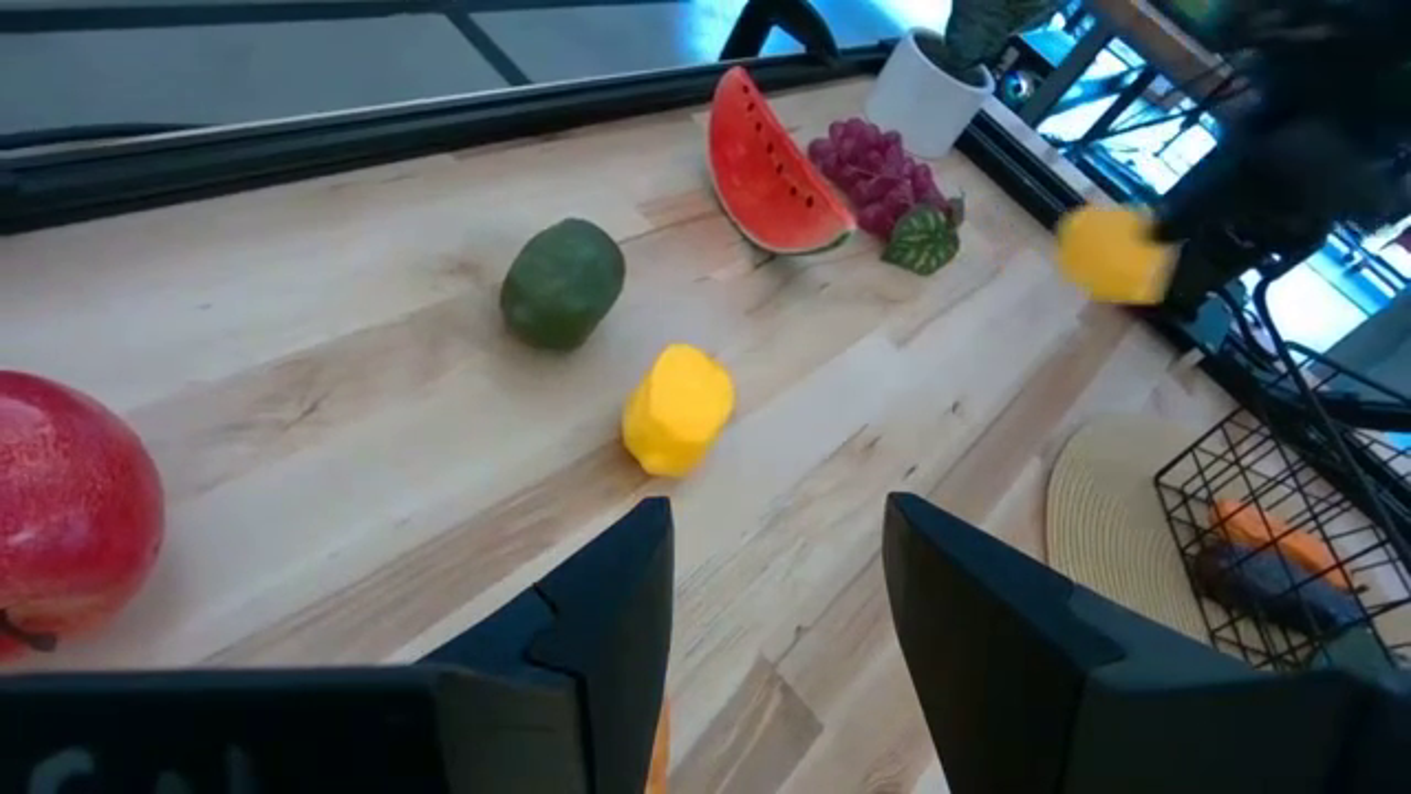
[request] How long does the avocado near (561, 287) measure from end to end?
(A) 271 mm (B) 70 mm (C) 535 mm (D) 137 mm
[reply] B
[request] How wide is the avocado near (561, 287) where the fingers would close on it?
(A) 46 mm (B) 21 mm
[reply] A
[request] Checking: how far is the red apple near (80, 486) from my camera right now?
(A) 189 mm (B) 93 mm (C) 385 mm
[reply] A
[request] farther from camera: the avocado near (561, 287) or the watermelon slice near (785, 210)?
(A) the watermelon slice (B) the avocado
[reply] A
